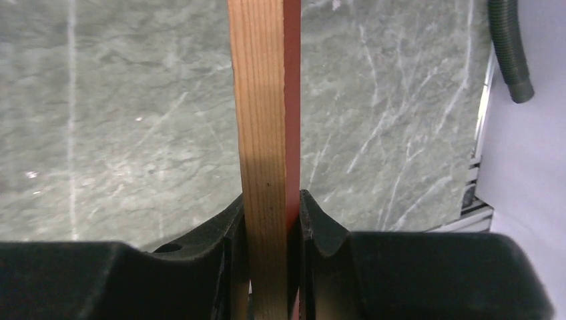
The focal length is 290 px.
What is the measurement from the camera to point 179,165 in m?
0.28

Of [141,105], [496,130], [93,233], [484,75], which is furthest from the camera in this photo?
[496,130]

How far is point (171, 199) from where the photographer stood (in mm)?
287

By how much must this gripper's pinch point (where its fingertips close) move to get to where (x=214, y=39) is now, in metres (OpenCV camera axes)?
(-0.056, -0.119, 0.093)

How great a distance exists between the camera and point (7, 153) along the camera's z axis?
22.9 cm

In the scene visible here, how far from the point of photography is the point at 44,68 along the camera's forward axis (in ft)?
0.70

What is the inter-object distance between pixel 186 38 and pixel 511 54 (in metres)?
0.34

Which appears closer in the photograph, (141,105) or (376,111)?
(141,105)

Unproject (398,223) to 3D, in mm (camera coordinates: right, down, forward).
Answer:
(156, 92, 408)

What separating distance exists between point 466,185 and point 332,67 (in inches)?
12.38

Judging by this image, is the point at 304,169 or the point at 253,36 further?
the point at 304,169

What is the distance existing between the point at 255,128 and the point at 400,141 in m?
0.30

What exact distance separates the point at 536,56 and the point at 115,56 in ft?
1.46

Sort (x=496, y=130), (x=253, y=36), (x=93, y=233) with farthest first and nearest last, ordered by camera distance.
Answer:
(x=496, y=130) → (x=93, y=233) → (x=253, y=36)

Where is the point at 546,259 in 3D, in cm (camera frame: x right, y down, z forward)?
(35.9, 14.0, 39.8)

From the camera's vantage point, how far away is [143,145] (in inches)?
10.17

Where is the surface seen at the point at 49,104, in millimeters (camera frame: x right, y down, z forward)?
(-187, -43, 224)

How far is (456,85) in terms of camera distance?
1.119 feet

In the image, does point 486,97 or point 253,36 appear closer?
point 253,36

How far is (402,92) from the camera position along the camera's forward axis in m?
0.32

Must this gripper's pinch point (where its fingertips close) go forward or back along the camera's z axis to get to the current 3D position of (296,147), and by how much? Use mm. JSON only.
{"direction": "back", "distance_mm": 53}

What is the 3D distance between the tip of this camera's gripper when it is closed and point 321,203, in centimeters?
20.9

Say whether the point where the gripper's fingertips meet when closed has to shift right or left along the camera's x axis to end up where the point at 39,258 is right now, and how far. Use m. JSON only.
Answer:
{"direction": "left", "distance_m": 0.022}

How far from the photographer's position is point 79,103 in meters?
0.23

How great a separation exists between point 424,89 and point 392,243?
340 mm

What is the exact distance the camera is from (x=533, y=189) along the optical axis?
1.265ft

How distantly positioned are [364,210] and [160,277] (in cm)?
35.6
